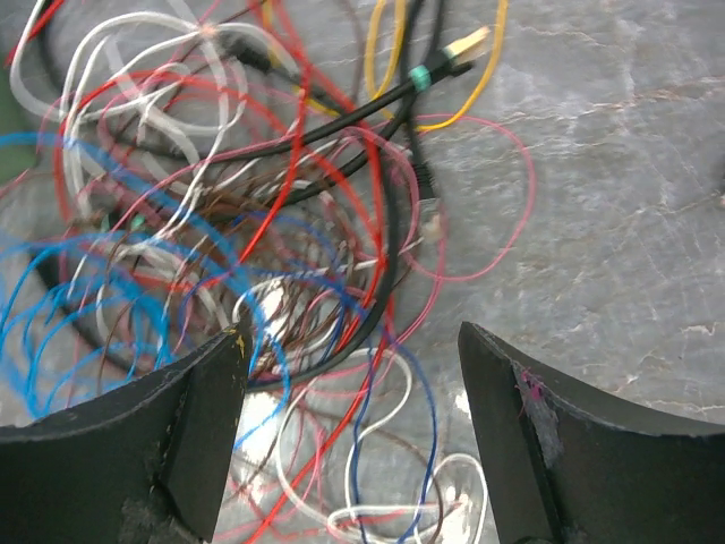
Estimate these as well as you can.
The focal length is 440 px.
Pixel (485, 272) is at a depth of 9.7 in.
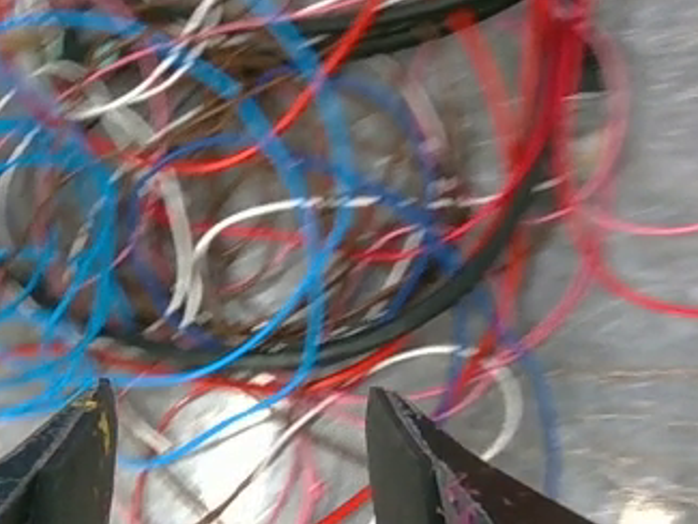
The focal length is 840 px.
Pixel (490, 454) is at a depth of 9.7 in.
